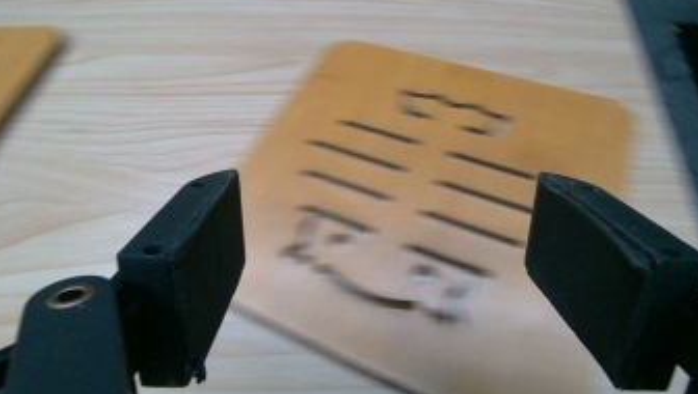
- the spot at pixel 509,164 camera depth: 17.9 cm
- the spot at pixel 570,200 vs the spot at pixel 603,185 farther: the spot at pixel 603,185
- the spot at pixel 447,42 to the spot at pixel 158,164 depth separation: 3.0 cm
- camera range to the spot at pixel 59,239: 17.7 cm
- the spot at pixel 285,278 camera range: 15.9 cm
